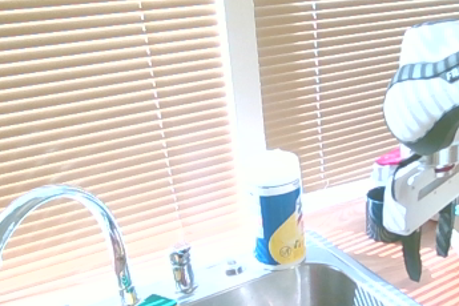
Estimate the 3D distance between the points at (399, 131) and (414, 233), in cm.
19.6
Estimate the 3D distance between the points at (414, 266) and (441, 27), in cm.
32.3
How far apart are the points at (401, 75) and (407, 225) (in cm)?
20.7
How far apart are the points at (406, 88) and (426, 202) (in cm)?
20.7
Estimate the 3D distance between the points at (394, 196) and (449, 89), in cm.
19.1
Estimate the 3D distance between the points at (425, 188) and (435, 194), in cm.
3.1
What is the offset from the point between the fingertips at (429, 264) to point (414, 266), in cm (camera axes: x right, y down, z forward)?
-3.2, -0.3, -4.6
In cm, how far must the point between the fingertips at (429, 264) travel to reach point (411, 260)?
6.3
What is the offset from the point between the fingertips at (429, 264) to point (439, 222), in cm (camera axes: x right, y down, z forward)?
1.9, -6.1, 1.1
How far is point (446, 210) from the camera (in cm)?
78.6
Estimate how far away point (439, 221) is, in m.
0.800
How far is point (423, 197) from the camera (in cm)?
69.5
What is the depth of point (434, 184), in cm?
71.7
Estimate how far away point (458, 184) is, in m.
0.769
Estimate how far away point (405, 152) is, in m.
0.704
